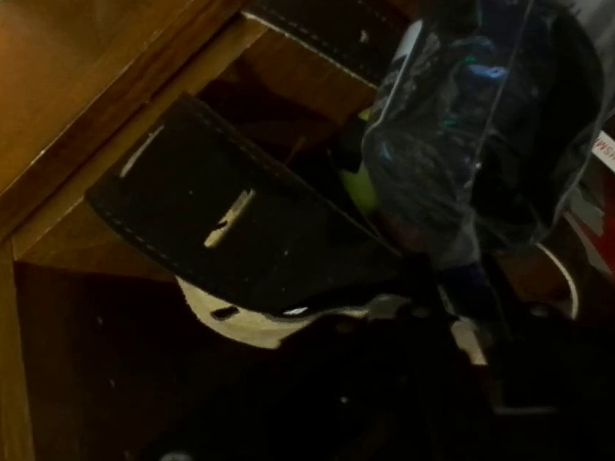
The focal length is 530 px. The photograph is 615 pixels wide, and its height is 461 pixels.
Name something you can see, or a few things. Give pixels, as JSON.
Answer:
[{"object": "clear plastic bag", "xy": [495, 113]}]

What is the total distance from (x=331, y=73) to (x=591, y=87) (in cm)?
9.9

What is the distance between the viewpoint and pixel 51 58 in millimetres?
230

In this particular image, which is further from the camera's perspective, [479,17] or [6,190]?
[6,190]

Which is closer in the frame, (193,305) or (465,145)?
(465,145)

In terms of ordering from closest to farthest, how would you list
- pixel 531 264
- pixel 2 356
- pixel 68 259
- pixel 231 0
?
pixel 231 0
pixel 2 356
pixel 68 259
pixel 531 264

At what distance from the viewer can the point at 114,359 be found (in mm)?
243

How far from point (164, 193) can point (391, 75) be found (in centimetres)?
8.3

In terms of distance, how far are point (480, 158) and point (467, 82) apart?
0.023 meters

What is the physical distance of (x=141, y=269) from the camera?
0.270 m

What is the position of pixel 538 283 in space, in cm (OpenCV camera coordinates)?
(13.4, 3.1, 29.9)

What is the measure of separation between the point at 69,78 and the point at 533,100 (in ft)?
0.568

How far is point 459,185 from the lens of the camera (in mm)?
146

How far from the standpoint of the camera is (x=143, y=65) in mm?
198

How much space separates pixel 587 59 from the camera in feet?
0.502

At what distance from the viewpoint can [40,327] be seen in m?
0.226

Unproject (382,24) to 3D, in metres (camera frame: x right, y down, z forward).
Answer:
(0.028, -0.076, 0.195)

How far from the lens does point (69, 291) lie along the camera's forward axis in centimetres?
24.7
